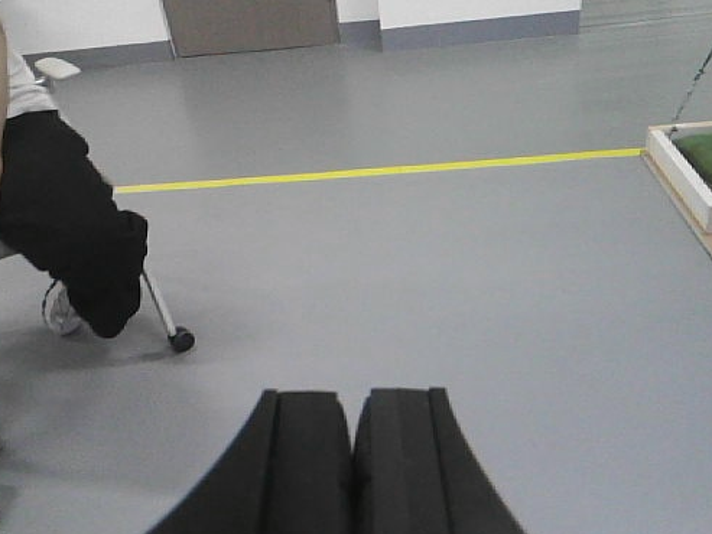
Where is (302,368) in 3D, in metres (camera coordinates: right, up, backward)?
(-0.115, -0.219, -1.539)

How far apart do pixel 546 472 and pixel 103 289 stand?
2.862 ft

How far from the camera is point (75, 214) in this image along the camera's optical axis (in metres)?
1.255

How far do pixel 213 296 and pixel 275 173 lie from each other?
2.460 feet

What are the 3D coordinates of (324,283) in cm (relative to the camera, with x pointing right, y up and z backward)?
(-8.2, -4.2, -181.8)

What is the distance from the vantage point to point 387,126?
271.1cm

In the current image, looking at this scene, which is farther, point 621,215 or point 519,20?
point 519,20

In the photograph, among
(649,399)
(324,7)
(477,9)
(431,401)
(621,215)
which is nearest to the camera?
(431,401)

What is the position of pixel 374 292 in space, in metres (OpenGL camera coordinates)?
(0.045, -0.062, -1.758)

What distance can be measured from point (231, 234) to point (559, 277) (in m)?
0.949

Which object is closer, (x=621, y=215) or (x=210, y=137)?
(x=621, y=215)

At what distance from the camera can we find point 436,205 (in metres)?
2.109

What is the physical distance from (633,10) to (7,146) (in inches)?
124.06

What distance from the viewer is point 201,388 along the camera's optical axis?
4.985ft

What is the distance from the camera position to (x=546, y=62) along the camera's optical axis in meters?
3.120

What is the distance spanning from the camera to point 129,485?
1.311 meters

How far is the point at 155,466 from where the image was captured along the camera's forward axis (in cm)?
134.3

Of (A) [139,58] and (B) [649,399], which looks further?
(A) [139,58]

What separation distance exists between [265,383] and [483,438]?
473 mm

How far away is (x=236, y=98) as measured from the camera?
3220 millimetres

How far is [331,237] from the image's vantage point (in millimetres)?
2019

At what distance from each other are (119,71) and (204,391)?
284.1 centimetres

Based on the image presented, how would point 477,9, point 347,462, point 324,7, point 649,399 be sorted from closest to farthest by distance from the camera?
point 347,462, point 649,399, point 477,9, point 324,7
